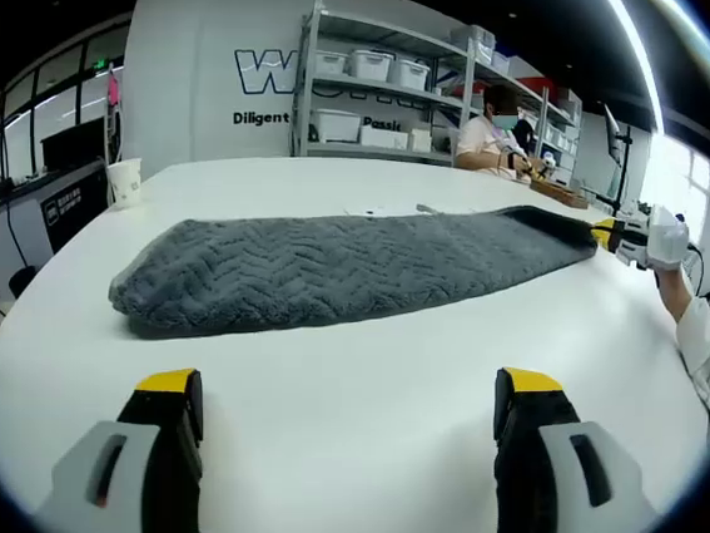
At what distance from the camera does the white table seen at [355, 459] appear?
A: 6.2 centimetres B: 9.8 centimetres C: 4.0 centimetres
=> B: 9.8 centimetres
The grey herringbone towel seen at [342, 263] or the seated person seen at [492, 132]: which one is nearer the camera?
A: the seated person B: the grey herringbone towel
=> B: the grey herringbone towel
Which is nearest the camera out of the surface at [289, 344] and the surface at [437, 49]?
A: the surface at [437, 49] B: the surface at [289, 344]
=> B: the surface at [289, 344]
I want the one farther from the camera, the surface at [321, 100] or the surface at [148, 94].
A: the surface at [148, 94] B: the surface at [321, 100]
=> B: the surface at [321, 100]
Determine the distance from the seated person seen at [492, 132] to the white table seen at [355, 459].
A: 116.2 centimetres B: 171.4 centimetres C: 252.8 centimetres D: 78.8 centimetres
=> B: 171.4 centimetres
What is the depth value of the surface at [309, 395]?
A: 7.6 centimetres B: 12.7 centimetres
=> B: 12.7 centimetres
